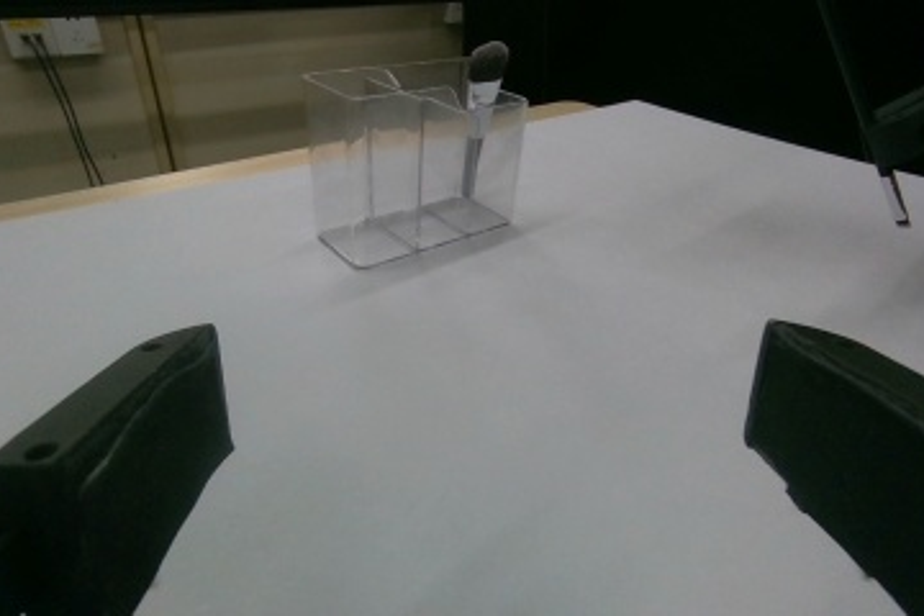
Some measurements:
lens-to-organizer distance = 315 millimeters
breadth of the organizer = 135 millimeters
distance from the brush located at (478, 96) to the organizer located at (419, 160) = 52 millimeters
